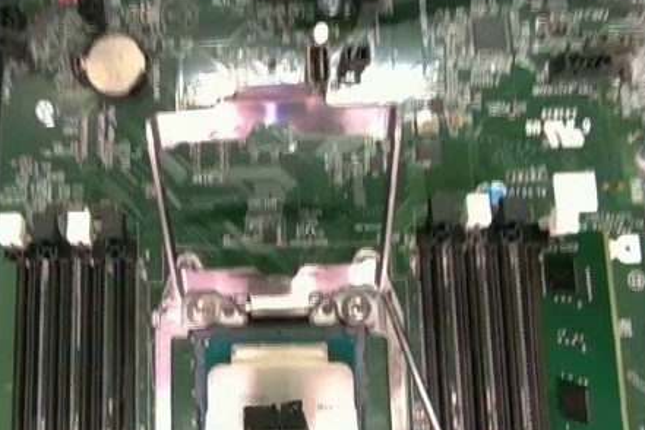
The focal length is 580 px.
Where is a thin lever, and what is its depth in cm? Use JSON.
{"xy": [421, 385], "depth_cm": 17.2}
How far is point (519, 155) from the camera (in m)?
0.183
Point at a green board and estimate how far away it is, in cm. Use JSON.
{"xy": [56, 173], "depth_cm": 18.8}
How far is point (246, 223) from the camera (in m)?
0.183
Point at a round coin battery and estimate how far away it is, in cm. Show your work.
Pixel: (114, 62)
Opposite edges: (91, 88), (136, 43)
Size in the image = sqrt((136 - 91)^2 + (88 - 43)^2) = 64 px
True size: about 2.1 cm
Depth = focal length * true size / size in the image = 580 * 2.1 / 64 = 19.0 cm
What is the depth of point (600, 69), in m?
0.186
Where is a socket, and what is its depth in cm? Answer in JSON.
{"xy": [170, 401], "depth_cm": 17.4}
